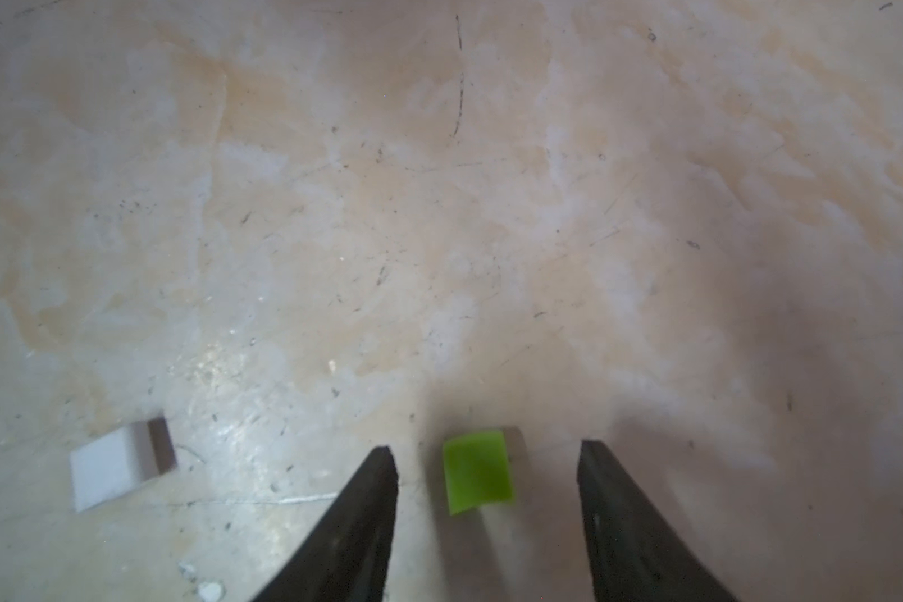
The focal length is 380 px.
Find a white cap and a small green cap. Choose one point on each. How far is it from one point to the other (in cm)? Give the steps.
White cap: at (116, 464), depth ≈ 10.5 cm
Small green cap: at (475, 470), depth ≈ 10.6 cm
Difference across the image ≈ 10.0 cm
Depth difference = 10.6 - 10.5 = 0.1 cm
Straight-line distance = √(difference across the image² + depth difference²) = √(10.0² + 0.1²) = 10.0 cm
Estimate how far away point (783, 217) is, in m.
0.13
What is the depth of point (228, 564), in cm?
10.7
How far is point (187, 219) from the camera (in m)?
0.13
